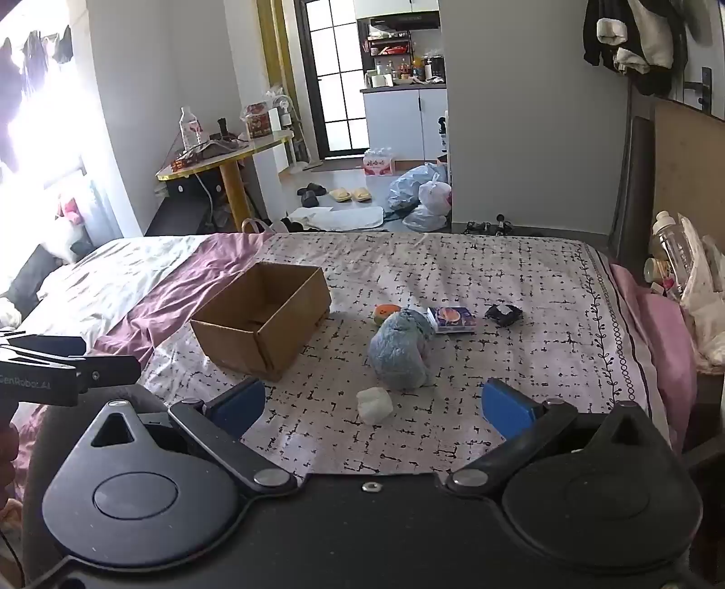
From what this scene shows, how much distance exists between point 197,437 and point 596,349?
0.55 m

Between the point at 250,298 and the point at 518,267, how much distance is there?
536 millimetres

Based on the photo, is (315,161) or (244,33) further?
(315,161)

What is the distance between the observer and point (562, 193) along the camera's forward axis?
1.44 meters

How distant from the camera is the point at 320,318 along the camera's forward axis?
58.2 centimetres

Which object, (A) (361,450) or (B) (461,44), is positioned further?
(B) (461,44)

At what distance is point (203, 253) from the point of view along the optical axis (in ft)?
2.98

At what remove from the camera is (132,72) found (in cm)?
115.2

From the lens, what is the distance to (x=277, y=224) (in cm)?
145.0

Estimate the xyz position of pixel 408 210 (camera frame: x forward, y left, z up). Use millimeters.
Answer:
(1886, -206, 504)

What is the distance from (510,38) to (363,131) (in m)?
2.22

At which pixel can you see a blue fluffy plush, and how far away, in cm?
(400,350), 41.8 cm

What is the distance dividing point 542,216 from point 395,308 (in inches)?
53.54

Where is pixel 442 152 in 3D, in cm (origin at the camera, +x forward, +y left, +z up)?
(257.2, -57.4, 120.7)

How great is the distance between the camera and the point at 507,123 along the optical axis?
52.24 inches

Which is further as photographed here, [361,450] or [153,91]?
[153,91]

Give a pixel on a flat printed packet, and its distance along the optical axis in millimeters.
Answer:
(452, 320), 521 millimeters

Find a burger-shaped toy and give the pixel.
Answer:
[384, 313]

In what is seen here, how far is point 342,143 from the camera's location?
10.635 feet

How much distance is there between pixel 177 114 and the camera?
154.4 centimetres
